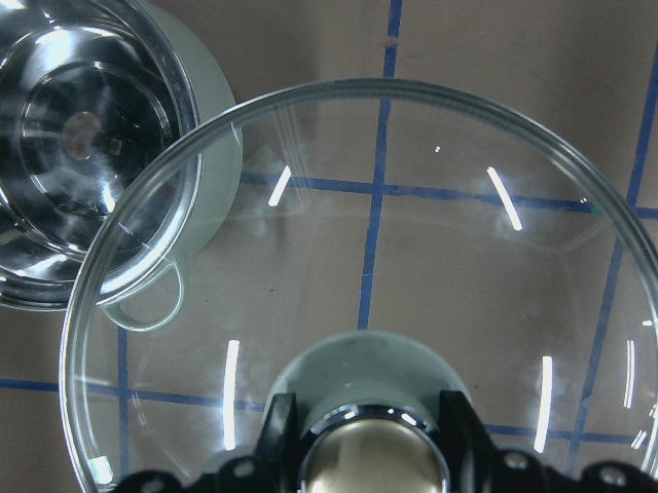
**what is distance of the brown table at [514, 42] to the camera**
around 41.6 cm

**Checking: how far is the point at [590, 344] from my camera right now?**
around 47.0 cm

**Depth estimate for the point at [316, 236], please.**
around 45.7 cm

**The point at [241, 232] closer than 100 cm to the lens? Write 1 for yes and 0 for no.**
1

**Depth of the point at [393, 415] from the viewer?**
around 12.7 cm

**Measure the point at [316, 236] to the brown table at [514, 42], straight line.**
around 24.8 cm

